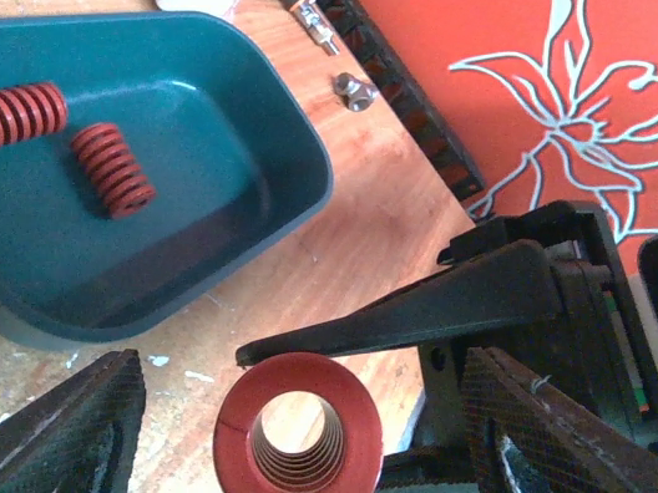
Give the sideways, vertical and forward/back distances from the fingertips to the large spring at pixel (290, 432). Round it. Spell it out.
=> Left one centimetre; down twenty centimetres; forward fifteen centimetres.
